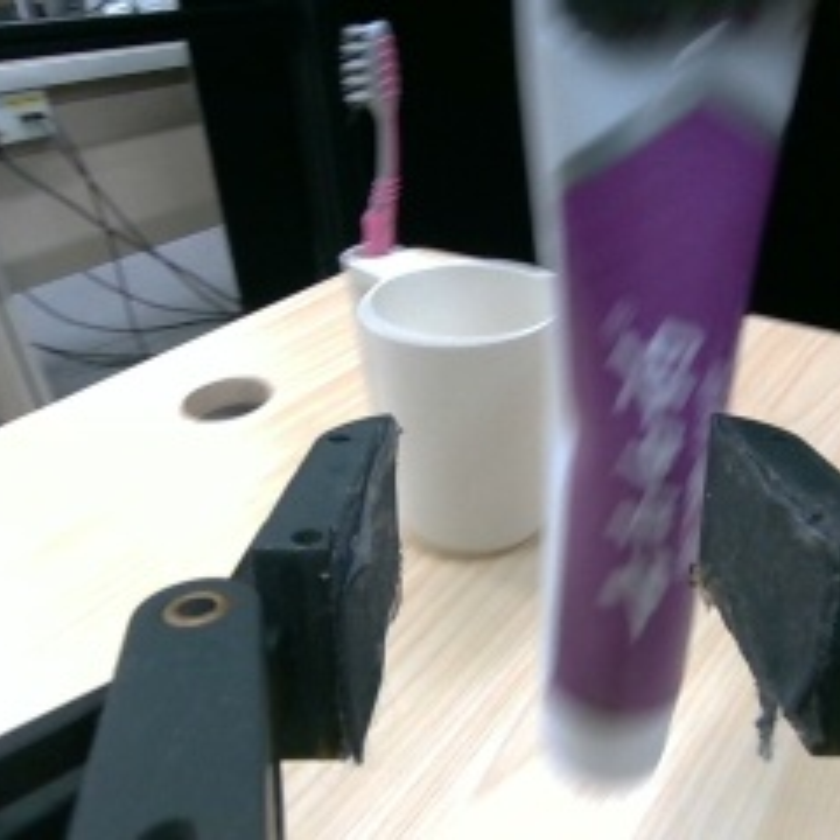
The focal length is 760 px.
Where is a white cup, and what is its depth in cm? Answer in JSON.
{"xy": [460, 421], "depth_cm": 26.6}
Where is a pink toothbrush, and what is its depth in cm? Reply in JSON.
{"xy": [386, 138], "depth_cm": 30.0}
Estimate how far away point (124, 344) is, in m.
1.978
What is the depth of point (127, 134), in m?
1.535
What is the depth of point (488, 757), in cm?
22.9
